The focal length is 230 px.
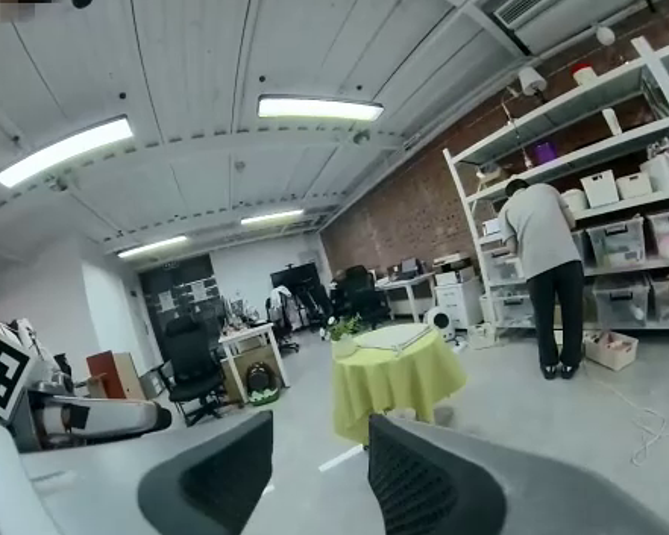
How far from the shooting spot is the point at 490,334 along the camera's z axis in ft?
6.719

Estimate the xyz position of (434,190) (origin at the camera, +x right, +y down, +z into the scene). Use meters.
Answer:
(1.424, -1.124, 3.143)

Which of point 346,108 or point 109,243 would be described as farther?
point 109,243

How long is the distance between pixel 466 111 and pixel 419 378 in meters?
3.065

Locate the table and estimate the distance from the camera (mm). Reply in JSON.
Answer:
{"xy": [398, 373], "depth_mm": 763}

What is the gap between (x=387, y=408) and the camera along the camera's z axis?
29.67 inches

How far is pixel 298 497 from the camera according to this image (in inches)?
31.11

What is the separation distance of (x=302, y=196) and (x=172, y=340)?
12.006ft

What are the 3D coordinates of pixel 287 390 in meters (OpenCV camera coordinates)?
(-0.515, 1.352, 2.262)

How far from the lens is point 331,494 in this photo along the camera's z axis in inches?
30.95

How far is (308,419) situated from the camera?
5.165ft

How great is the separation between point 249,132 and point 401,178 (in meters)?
2.401

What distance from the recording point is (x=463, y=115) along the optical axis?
244.4 centimetres

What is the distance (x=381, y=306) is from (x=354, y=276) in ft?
2.071

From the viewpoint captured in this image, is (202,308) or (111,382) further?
(202,308)

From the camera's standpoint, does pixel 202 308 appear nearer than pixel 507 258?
No

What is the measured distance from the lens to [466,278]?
257.0 cm

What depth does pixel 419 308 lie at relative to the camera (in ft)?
12.176
